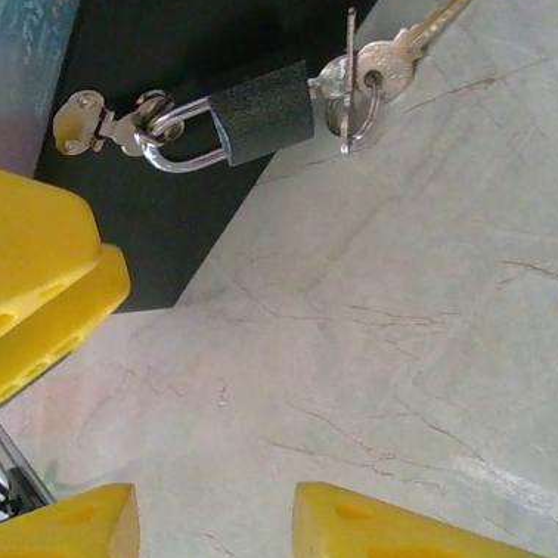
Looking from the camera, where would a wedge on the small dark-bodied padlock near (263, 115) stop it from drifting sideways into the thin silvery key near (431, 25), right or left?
right
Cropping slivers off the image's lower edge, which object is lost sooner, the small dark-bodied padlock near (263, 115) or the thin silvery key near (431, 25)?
the small dark-bodied padlock
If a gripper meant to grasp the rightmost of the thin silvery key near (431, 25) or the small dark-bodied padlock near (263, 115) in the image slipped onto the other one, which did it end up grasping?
the small dark-bodied padlock
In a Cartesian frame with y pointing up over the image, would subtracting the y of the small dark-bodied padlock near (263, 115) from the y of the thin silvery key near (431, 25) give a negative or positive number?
positive
